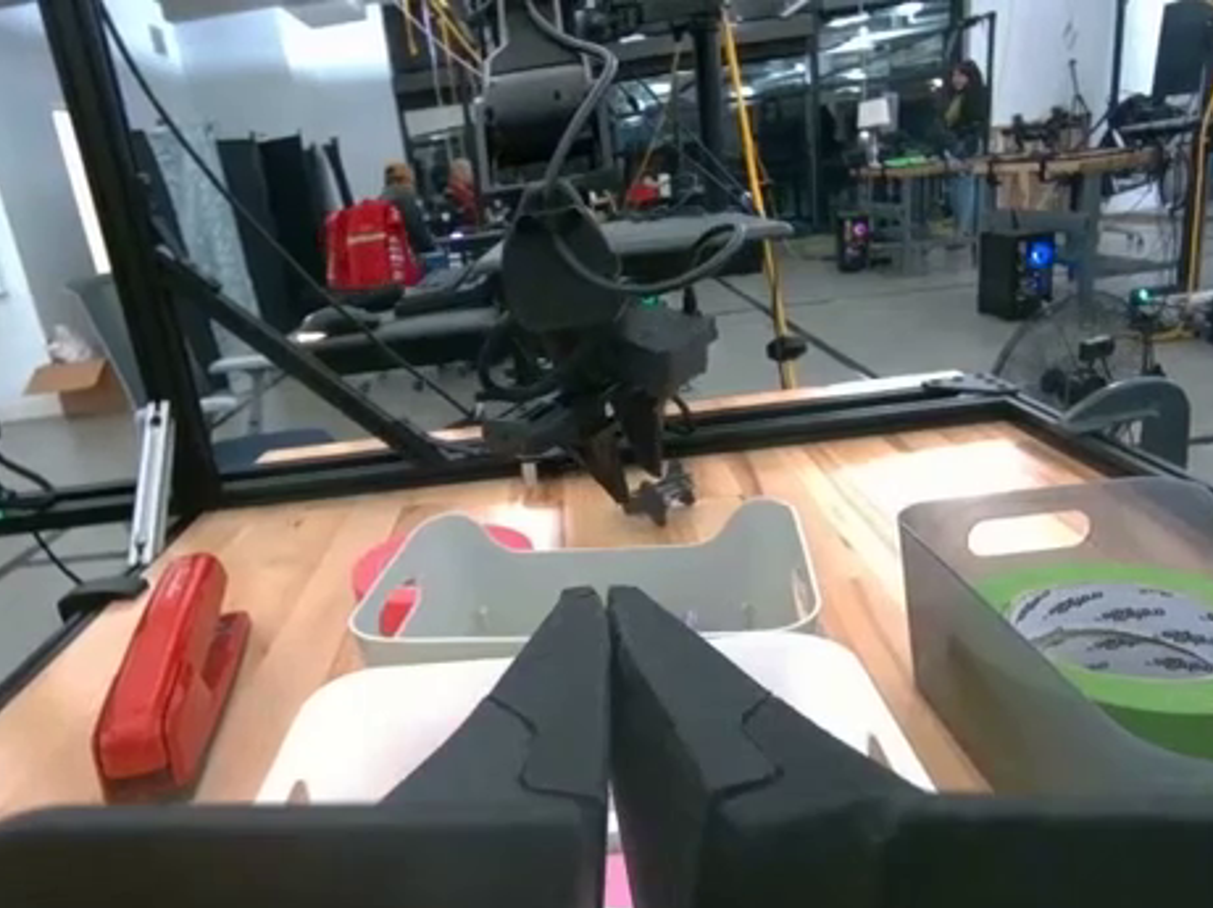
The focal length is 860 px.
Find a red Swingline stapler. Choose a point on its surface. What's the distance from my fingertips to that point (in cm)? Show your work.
Where the fingertips would meet: pixel (610, 624), depth: about 10.9 cm
Red Swingline stapler: pixel (172, 685), depth: about 40.9 cm
Ahead = object depth - fingertip depth = 40.9 - 10.9 = 30.0 cm
Right of the fingertips: about -18.2 cm
Down from the fingertips: about 8.1 cm
Total distance = sqrt(ahead^2 + right^2 + down^2) = sqrt(30.0^2 + (-18.2)^2 + 8.1^2) = 36.0 cm
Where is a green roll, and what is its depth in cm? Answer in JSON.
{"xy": [1130, 622], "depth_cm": 33.1}
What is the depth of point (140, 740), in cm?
38.0
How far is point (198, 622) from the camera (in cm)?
46.2
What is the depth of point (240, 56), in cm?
406.1
